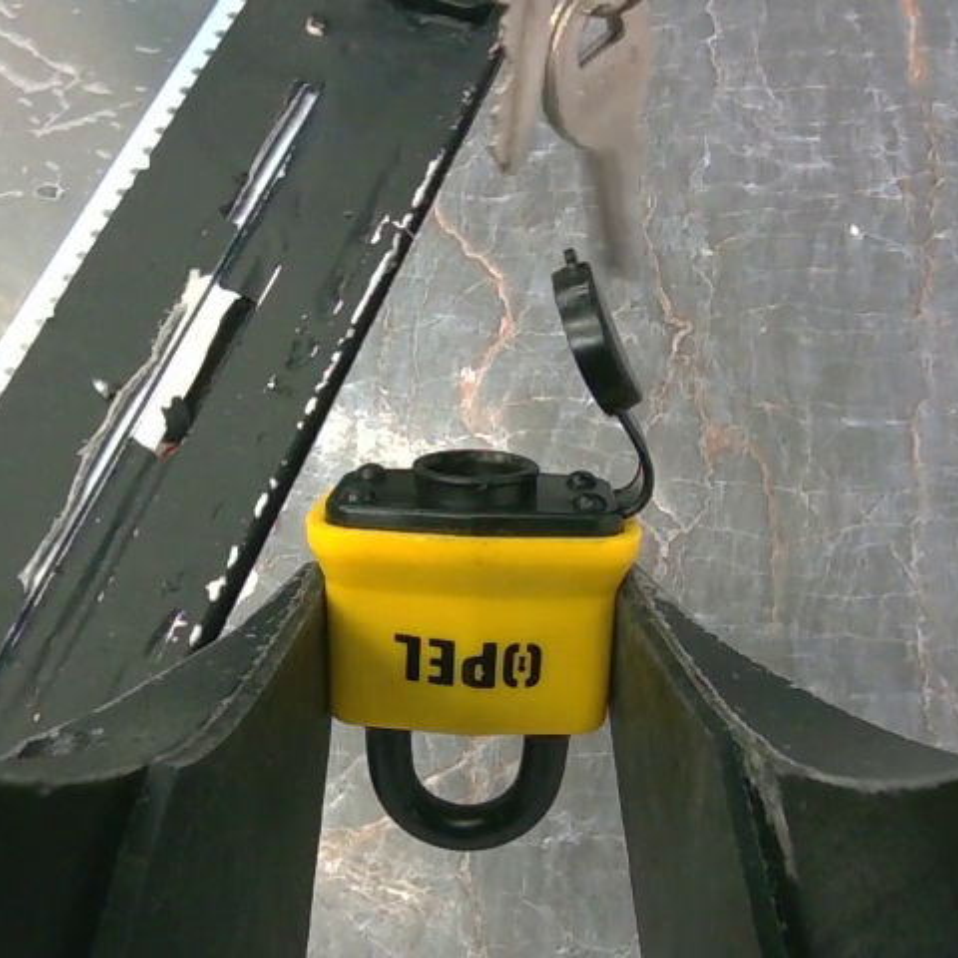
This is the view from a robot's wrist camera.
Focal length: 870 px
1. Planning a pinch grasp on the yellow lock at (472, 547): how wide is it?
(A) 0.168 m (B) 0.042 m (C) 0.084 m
B
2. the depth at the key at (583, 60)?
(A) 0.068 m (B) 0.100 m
B
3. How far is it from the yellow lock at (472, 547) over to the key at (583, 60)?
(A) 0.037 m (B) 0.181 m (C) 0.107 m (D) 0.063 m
D
